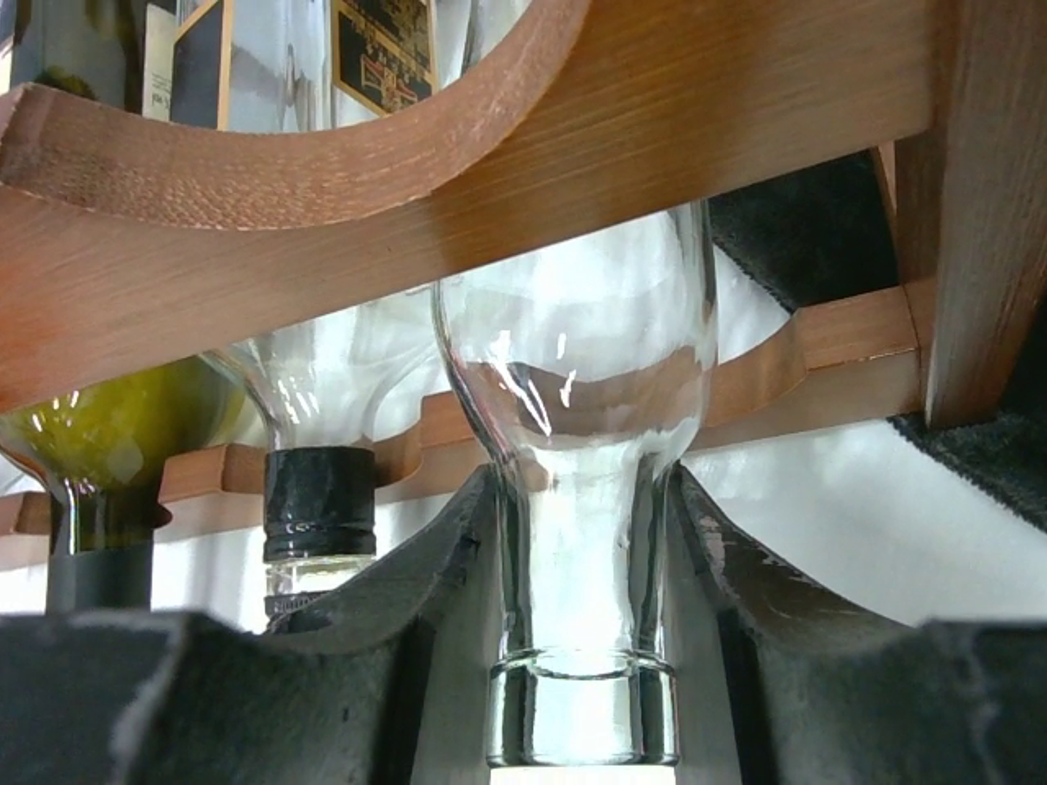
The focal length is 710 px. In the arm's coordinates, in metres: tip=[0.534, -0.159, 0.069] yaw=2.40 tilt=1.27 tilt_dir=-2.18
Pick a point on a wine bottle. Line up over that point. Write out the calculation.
Wine bottle: pixel (94, 440)
Spot straight below the gripper: (584, 482)
Gap right in the picture ≈ -0.169 m
Gap up in the picture ≈ 0.030 m
Picture right, in the arm's axes = (cos(yaw), sin(yaw)) = (cos(2.40), sin(2.40)) = (-0.737, 0.675)
Picture up, in the arm's axes = (-sin(yaw), cos(yaw)) = (-0.675, -0.737)
Move = gap right · picture right + gap up · picture up = -0.169 · (-0.737, 0.675) + 0.030 · (-0.675, -0.737) = (0.104, -0.136) m
New position = tip + move = (0.534, -0.159) + (0.104, -0.136) = (0.638, -0.295) m
Length of the move = √(0.104² + (-0.136)²) = 0.171 m
Lined up before the move (within 0.02 m)? 0.171 ≥ 0.02, so no
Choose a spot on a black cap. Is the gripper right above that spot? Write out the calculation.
Black cap: pixel (319, 478)
Spot straight below the gripper: (584, 482)
Gap right in the picture ≈ -0.078 m
Gap up in the picture ≈ 0.010 m
Picture right, in the arm's axes = (cos(yaw), sin(yaw)) = (cos(2.40), sin(2.40)) = (-0.737, 0.675)
Picture up, in the arm's axes = (-sin(yaw), cos(yaw)) = (-0.675, -0.737)
Move = gap right · picture right + gap up · picture up = -0.078 · (-0.737, 0.675) + 0.010 · (-0.675, -0.737) = (0.051, -0.060) m
New position = tip + move = (0.534, -0.159) + (0.051, -0.060) = (0.585, -0.219) m
Length of the move = √(0.051² + (-0.060)²) = 0.079 m
Lined up (within 0.02 m)? 0.079 ≥ 0.02, so no
